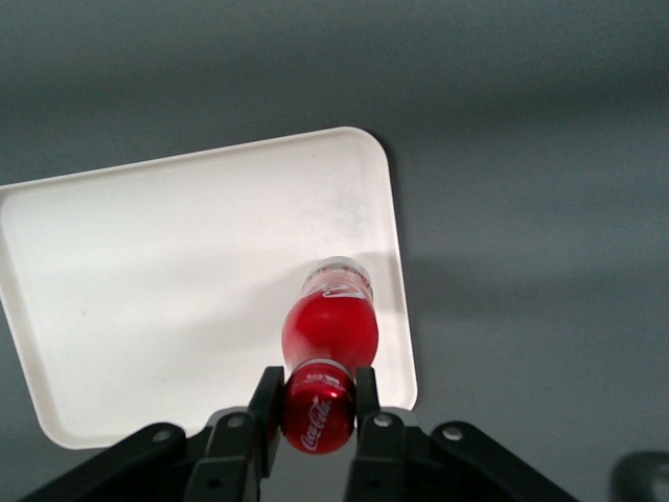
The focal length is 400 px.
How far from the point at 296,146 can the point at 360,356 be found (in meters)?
0.208

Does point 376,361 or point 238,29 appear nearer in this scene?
point 238,29

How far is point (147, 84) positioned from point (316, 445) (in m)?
0.328

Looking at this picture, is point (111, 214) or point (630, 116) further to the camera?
point (111, 214)

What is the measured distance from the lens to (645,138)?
0.315 m

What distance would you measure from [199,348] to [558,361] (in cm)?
32.8

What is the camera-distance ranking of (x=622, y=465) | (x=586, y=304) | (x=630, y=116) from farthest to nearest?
(x=622, y=465)
(x=586, y=304)
(x=630, y=116)

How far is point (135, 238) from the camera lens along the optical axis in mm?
365

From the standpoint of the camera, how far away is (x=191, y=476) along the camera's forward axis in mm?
80

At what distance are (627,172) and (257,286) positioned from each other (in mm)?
323

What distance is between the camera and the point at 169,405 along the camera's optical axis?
1.293 feet

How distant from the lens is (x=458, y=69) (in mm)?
317

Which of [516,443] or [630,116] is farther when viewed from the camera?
[516,443]

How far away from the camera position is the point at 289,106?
1.092 feet

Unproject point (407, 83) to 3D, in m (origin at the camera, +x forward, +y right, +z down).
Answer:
(0.322, 0.054, -0.135)

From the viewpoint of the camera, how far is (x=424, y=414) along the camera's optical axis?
1.227ft

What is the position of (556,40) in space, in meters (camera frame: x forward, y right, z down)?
(0.307, 0.167, -0.163)

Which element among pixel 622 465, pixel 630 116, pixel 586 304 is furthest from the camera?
pixel 622 465

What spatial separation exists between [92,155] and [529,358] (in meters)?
0.428

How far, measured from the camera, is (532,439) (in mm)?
369

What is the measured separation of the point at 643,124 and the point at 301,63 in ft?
0.902

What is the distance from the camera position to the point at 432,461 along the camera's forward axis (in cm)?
9.9

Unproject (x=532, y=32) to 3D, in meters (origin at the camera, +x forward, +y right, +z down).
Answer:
(0.308, 0.149, -0.169)
